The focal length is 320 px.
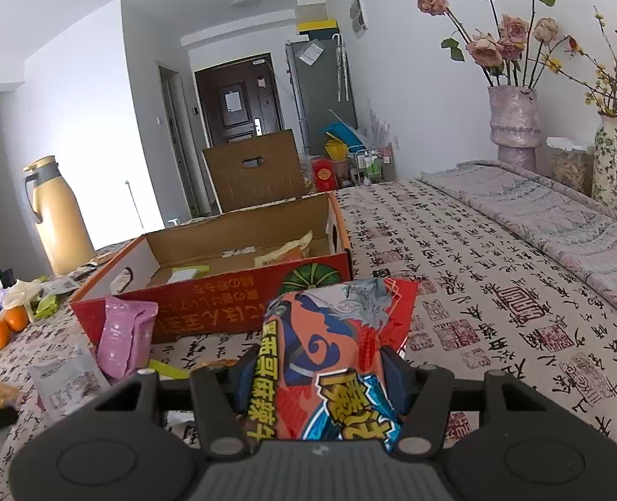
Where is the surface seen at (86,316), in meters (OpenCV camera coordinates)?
(-0.256, 0.069, 0.297)

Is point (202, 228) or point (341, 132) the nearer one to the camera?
point (202, 228)

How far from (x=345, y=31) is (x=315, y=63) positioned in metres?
0.442

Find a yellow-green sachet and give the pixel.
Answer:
[186, 274]

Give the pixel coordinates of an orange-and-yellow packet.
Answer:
[287, 253]

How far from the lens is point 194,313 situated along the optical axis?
0.965 ft

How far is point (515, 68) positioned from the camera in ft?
1.648

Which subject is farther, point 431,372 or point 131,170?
point 131,170

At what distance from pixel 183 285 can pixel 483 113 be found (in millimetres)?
1053

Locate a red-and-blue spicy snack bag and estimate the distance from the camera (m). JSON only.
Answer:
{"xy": [336, 353], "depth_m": 0.111}

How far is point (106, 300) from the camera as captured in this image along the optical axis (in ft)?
0.929

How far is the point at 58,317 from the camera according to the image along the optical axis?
42.6cm

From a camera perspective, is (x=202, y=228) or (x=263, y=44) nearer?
(x=202, y=228)

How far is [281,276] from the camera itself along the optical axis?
10.92 inches

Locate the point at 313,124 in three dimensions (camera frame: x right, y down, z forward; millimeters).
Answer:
(37, -1239, 2968)

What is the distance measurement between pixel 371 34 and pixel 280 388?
229.8 centimetres

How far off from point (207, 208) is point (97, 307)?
3.920 metres

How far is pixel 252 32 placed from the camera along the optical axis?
388.2cm

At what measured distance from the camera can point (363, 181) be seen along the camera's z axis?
213.0 centimetres

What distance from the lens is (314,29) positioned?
2.671 m
